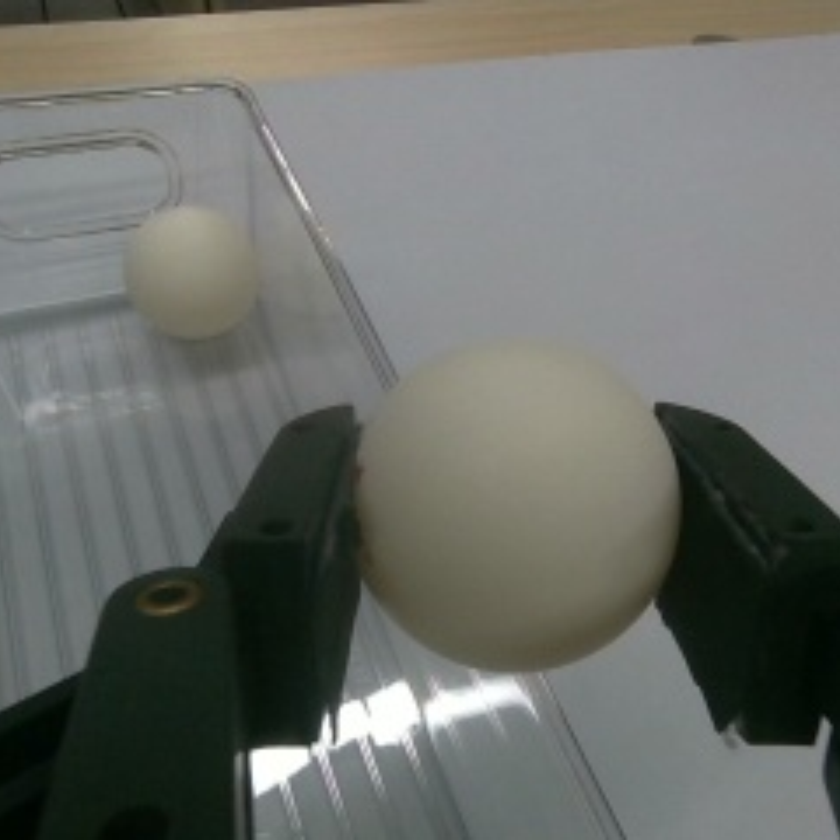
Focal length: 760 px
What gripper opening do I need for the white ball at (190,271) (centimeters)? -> around 3.8 cm
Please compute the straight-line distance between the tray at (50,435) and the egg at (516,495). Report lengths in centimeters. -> around 19.2 cm
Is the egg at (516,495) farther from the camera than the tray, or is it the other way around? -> the tray
